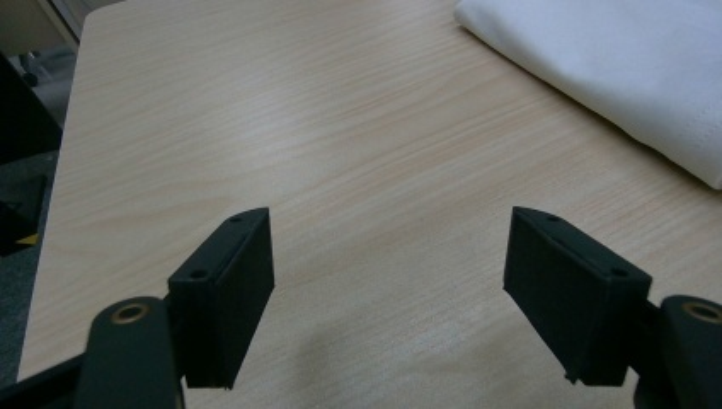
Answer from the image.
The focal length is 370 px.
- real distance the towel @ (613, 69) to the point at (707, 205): 3 inches.
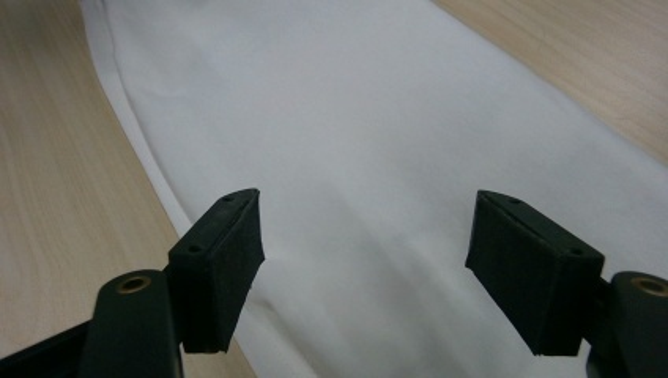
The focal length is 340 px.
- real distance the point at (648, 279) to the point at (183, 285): 4 inches.
